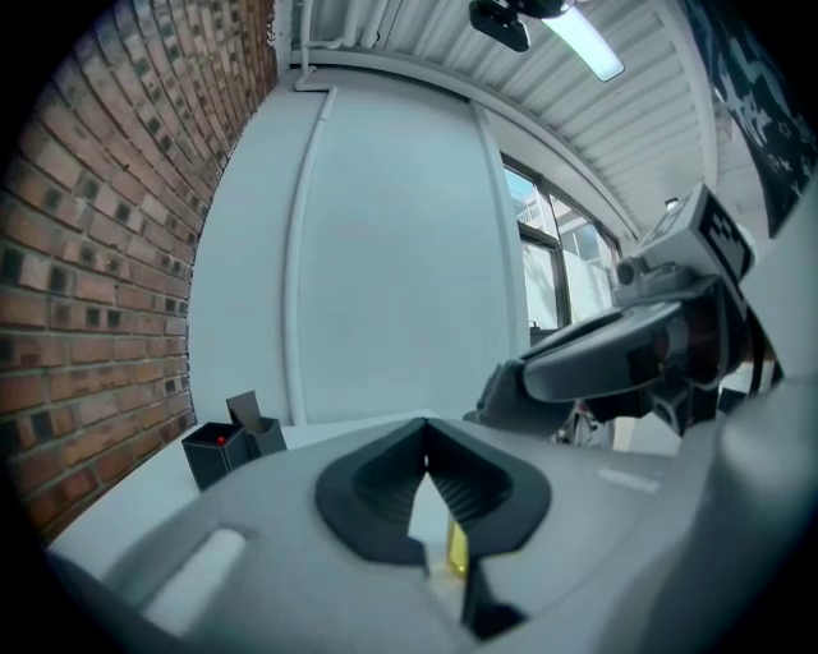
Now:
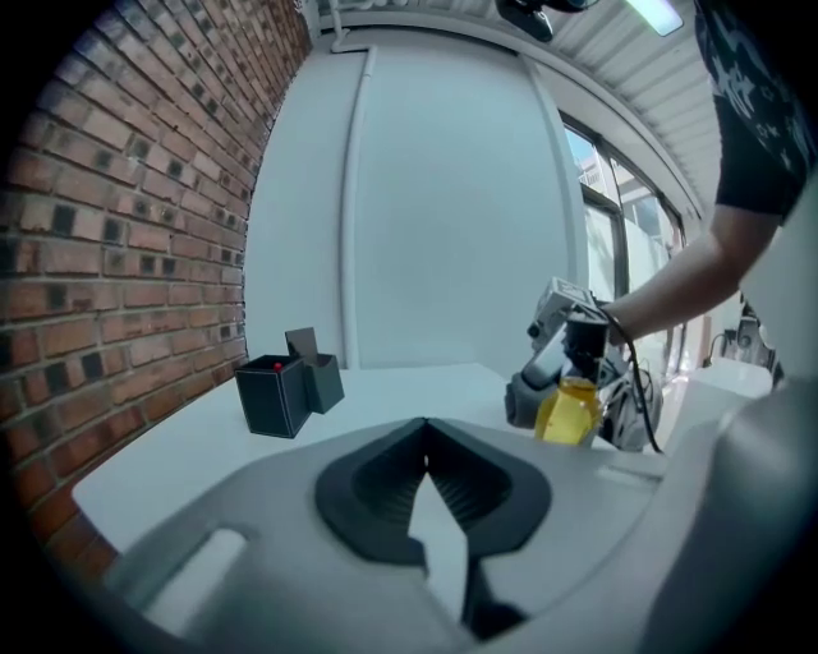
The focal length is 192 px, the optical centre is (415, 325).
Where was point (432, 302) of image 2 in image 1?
[376, 353]
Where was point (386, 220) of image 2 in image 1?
[329, 273]
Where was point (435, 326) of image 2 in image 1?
[380, 376]
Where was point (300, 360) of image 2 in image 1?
[243, 429]
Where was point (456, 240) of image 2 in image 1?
[398, 291]
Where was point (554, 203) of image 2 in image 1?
[492, 248]
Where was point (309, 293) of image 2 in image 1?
[253, 347]
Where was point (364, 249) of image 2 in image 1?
[307, 302]
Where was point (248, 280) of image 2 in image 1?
[191, 330]
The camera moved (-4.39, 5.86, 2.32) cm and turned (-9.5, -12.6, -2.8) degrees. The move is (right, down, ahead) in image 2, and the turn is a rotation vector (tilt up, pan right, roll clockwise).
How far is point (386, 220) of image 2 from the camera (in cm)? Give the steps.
Same point in image 1: (329, 273)
Lens distortion: too large to triangulate
Estimated depth: about 56.5 cm
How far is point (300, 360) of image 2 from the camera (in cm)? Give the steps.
Same point in image 1: (243, 429)
Lens distortion: too large to triangulate
Estimated depth: about 30.3 cm
